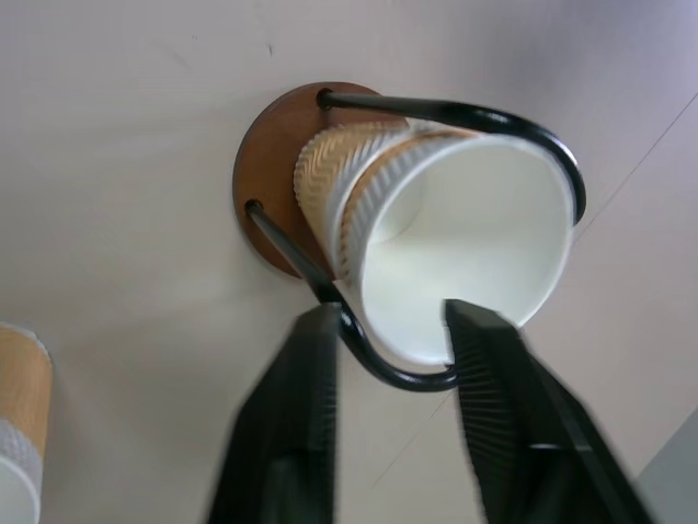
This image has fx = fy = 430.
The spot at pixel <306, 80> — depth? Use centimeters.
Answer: around 21.8 cm
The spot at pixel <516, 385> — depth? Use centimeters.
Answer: around 6.9 cm
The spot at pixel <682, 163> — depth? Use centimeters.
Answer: around 37.1 cm
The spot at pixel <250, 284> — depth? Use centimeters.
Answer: around 25.1 cm
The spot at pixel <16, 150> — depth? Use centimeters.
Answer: around 17.6 cm
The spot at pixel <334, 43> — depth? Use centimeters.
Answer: around 21.4 cm
